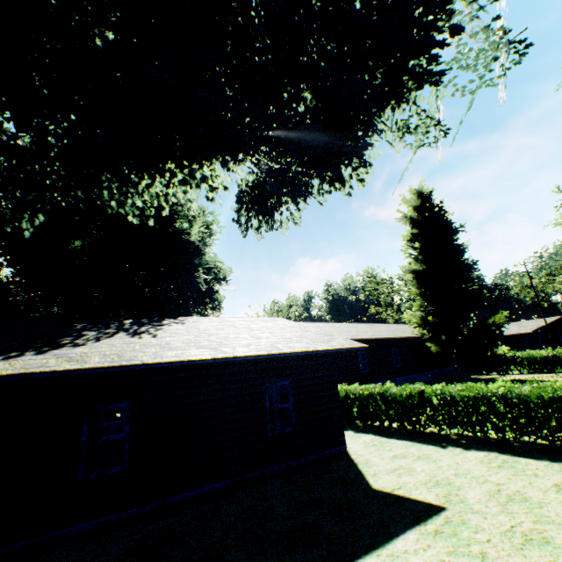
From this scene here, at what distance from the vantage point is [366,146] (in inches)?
197

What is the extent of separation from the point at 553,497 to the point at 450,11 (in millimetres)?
13741

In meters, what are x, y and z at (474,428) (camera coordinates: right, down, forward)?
(6.79, 5.19, 9.86)

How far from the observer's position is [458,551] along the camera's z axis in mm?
4668

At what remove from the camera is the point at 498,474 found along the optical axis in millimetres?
7219

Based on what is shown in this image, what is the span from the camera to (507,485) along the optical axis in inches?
262

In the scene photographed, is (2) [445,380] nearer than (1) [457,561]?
No

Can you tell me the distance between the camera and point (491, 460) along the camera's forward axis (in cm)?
812

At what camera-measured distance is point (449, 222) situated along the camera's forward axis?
95.1 feet

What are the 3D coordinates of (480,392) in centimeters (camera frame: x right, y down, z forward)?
(714, 400, 1005)

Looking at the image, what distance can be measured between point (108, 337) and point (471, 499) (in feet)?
34.5

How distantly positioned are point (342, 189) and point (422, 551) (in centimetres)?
1007

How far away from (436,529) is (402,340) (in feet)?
76.8

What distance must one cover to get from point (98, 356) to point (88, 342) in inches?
63.6

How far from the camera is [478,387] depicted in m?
10.0

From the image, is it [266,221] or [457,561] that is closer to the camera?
[457,561]

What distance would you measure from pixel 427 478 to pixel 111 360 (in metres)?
8.63

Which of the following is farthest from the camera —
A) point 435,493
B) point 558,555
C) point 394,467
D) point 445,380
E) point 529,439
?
point 445,380

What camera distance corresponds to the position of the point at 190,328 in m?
11.2

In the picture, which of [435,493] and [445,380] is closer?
[435,493]

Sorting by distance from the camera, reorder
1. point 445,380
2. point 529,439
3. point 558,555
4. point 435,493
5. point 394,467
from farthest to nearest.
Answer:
1. point 445,380
2. point 529,439
3. point 394,467
4. point 435,493
5. point 558,555

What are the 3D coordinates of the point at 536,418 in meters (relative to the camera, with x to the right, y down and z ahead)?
(8.05, 4.32, 8.84)

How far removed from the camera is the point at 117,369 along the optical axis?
658 centimetres
